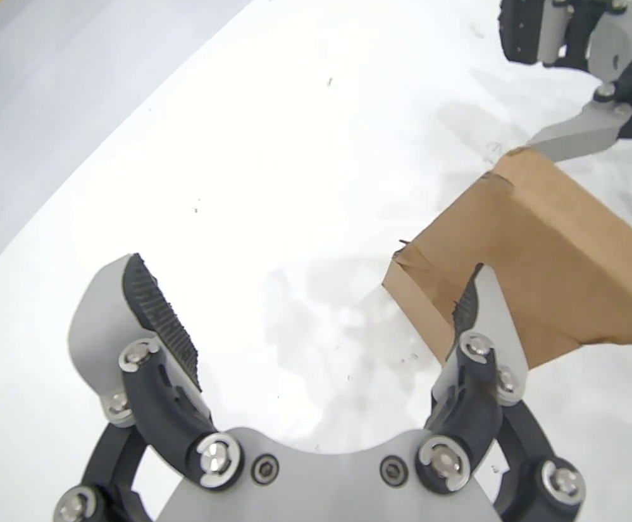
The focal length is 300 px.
Where along the depth axis is the surface at x=537, y=91, counting from the camera, in mm? Reply in plain English. Answer: The range from the camera to the surface at x=537, y=91 is 264 millimetres.
Quick one: depth of the surface at x=98, y=58, in mm? Reply in plain English. Answer: Seen from the camera, the surface at x=98, y=58 lies at a depth of 1245 millimetres.
Calculate the distance from the surface at x=29, y=488 to the surface at x=88, y=10. Use mm. Reply in plain English. Answer: The straight-line distance between the surface at x=29, y=488 and the surface at x=88, y=10 is 1951 millimetres.
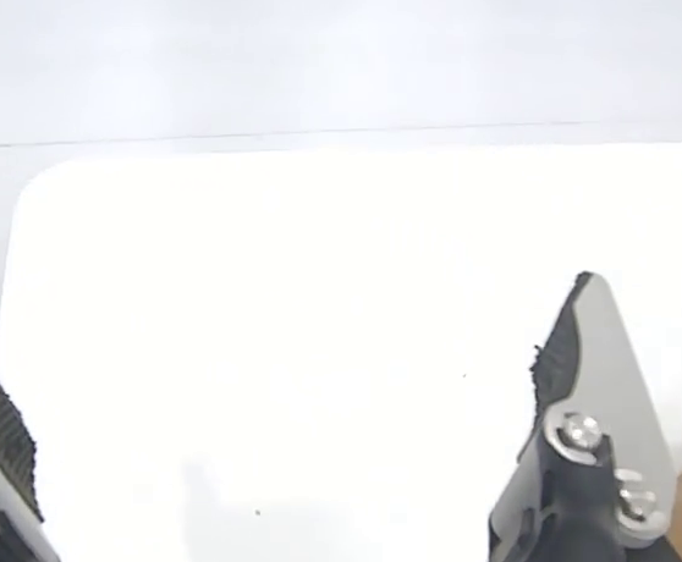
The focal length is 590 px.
Where along the depth axis is the surface at x=606, y=409, counting from the camera, in mm? Reply in plain English. Answer: The range from the camera to the surface at x=606, y=409 is 97 millimetres.
Quick one: depth of the surface at x=3, y=178, in mm? Reply in plain English. Answer: Seen from the camera, the surface at x=3, y=178 lies at a depth of 1127 millimetres.
Calculate the distance from the surface at x=606, y=409 to the surface at x=504, y=318. Use mm. Reply in plain English. Answer: The straight-line distance between the surface at x=606, y=409 and the surface at x=504, y=318 is 315 millimetres.
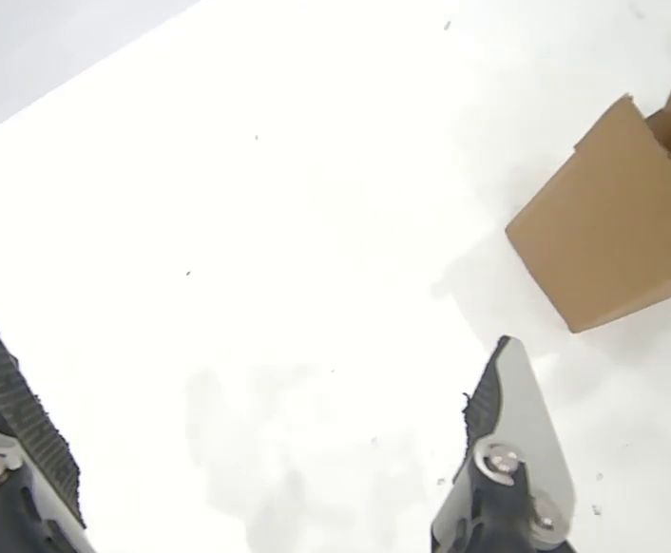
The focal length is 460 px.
Where along the depth axis is the surface at x=521, y=247, counting from the camera, in mm? Reply in plain English. Answer: The range from the camera to the surface at x=521, y=247 is 297 millimetres.
Quick one: depth of the surface at x=143, y=53, in mm? Reply in plain English. Answer: Seen from the camera, the surface at x=143, y=53 lies at a depth of 344 millimetres.
Calculate the distance from the surface at x=201, y=455 to the surface at x=190, y=429. Use mm. Reply in plain English. Answer: The straight-line distance between the surface at x=201, y=455 and the surface at x=190, y=429 is 15 millimetres.
